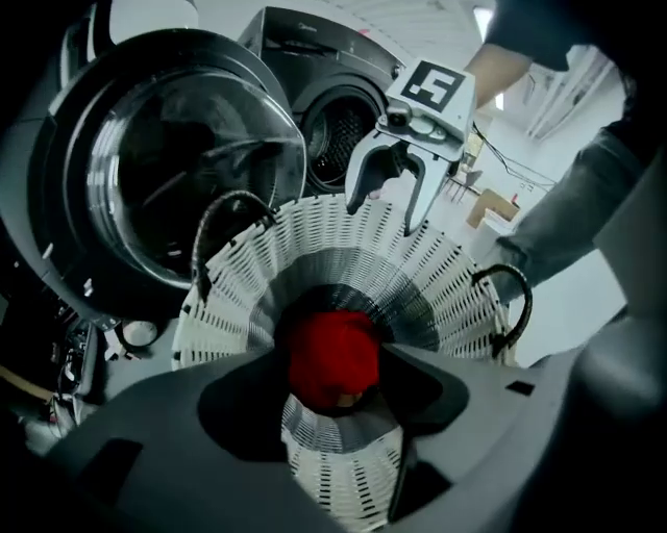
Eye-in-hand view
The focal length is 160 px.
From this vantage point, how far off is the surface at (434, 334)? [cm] 28.7 cm
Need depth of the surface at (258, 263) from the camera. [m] 0.227 m
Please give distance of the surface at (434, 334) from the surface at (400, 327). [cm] 11.1 cm
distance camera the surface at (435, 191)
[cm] 13.8 cm
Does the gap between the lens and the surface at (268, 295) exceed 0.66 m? no
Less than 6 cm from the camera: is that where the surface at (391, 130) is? no
